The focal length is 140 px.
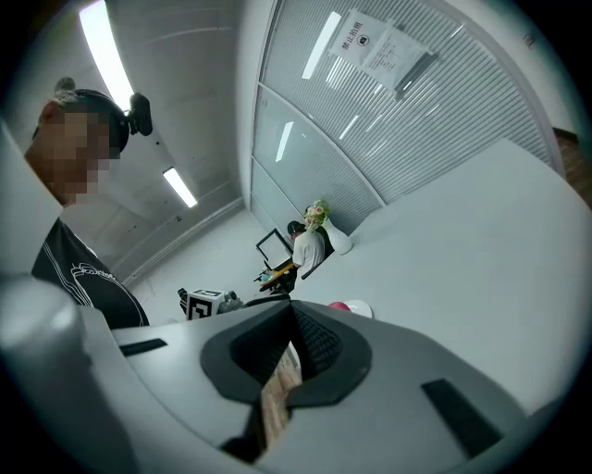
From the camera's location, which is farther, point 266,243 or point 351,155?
point 266,243

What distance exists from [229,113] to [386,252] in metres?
2.756

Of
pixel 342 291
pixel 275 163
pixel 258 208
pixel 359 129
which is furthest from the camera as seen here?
pixel 258 208

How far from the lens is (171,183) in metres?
1.788

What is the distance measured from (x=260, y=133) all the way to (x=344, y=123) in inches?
47.60

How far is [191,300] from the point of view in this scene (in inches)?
8.32

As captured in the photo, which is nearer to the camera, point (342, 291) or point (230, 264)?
point (342, 291)

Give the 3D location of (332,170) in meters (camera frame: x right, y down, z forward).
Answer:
(0.328, -0.543, 1.120)

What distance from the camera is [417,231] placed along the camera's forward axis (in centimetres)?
36.7

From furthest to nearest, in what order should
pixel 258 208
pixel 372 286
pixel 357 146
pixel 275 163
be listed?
pixel 258 208, pixel 275 163, pixel 357 146, pixel 372 286

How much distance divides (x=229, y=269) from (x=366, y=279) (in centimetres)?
379.4

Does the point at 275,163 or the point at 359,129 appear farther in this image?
the point at 275,163

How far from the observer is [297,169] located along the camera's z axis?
1.459 metres

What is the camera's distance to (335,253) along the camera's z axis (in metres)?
0.856

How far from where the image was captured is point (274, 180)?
1.992 meters

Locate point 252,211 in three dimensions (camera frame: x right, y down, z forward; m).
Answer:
(-1.253, -0.661, 4.008)

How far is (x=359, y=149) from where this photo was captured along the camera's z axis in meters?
0.825

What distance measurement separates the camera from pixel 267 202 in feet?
8.665

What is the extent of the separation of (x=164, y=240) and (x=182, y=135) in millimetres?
2888

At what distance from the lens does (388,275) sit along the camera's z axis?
0.325m

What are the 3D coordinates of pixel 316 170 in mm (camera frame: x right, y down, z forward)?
(214, -603, 1259)

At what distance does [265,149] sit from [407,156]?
1.635 metres

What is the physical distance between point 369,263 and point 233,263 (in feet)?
12.324
